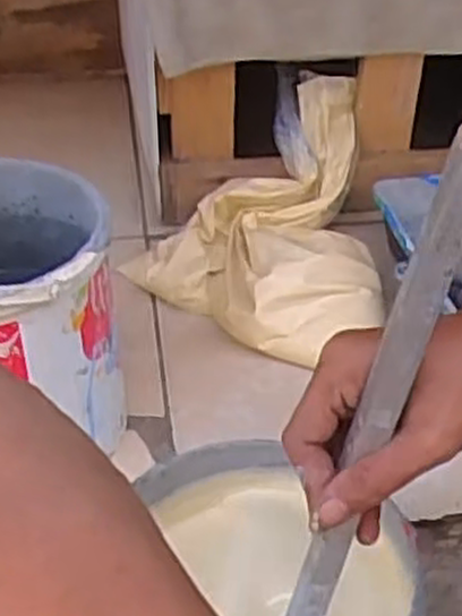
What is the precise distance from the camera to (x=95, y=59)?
1150mm

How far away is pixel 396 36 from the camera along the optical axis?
2.698 ft

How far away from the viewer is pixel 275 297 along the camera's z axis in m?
0.748

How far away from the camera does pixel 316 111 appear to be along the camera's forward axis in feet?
2.883

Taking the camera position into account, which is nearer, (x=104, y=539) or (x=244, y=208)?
(x=104, y=539)

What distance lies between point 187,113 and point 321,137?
13.4cm

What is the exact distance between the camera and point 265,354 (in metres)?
0.761

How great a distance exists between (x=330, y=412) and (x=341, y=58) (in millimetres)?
539

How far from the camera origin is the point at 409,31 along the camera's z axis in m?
0.819

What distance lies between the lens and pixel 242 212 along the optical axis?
86.7cm

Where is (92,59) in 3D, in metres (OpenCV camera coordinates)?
(-0.171, -0.307, 1.148)

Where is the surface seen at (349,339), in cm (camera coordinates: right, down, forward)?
(5.1, 1.4, 38.8)

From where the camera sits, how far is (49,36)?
3.675 ft

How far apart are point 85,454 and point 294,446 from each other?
248mm

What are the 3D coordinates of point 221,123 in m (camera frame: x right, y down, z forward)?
(-0.008, -0.173, 0.866)

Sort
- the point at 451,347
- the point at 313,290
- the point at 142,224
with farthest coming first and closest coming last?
the point at 142,224, the point at 313,290, the point at 451,347

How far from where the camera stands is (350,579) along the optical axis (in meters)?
0.465

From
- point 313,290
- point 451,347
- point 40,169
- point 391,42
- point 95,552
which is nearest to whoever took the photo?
point 95,552

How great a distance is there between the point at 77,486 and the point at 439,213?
22.2 centimetres

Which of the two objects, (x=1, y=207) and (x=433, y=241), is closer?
(x=433, y=241)

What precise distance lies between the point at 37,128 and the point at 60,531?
933 millimetres

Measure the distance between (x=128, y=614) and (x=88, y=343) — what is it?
48.0cm

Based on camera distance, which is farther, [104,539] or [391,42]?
[391,42]
